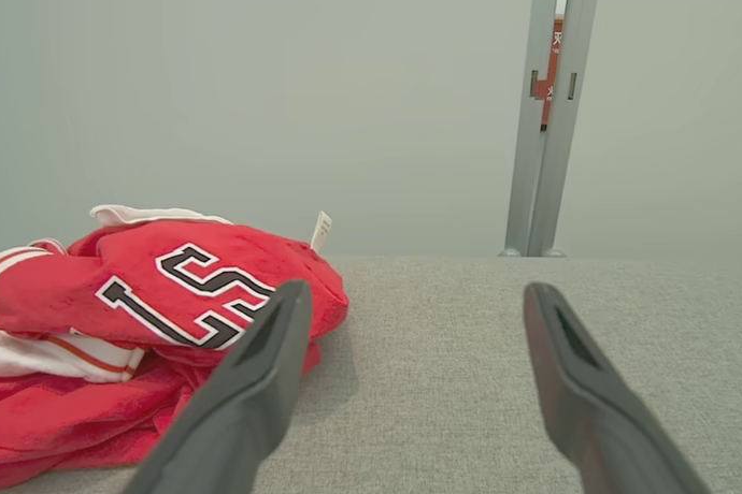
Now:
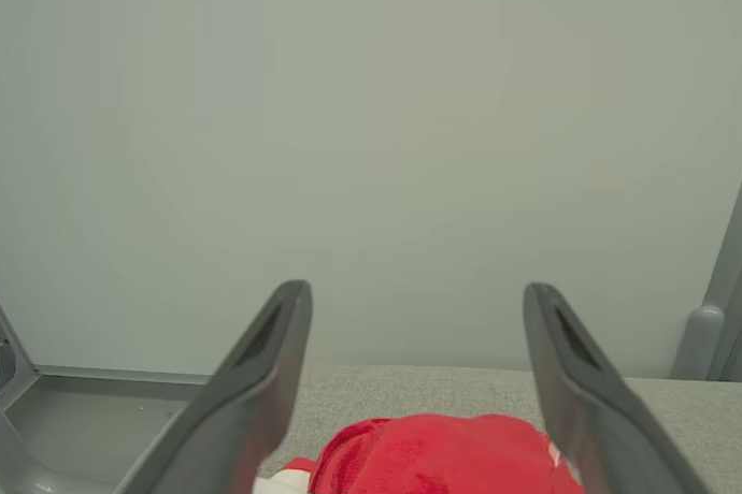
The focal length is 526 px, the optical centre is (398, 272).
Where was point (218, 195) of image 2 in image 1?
[111, 160]
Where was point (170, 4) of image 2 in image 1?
[74, 2]
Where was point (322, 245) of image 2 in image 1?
[200, 203]
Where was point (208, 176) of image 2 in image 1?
[102, 143]
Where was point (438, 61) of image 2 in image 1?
[284, 52]
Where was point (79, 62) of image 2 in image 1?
out of view
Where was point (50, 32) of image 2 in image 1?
out of view
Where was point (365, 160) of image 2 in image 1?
[232, 129]
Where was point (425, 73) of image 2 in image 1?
[275, 61]
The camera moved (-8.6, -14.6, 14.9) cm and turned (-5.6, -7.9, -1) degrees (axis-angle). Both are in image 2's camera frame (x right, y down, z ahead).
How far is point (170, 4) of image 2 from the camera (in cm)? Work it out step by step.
Same point in image 1: (74, 2)
Lens distortion: too large to triangulate
Estimated depth ≈ 49.7 cm
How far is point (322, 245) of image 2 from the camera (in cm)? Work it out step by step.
Same point in image 1: (200, 203)
Lens distortion: small
Without the rotation = (200, 203) rotated by (5.6, 7.9, 1) degrees = (278, 151)
Disparity in y = 151 − 245 = -94 px
Pixels from centre = 151 − 272 = -121 px
Depth = (focal length × move down − pixels from centre × move ahead) / disparity = (526 × (-14.6) − (-121) × 14.9) / (-94) = (-7679.6 − (-1802.9)) / (-94) = -5876.7 / (-94) = 62.5 cm
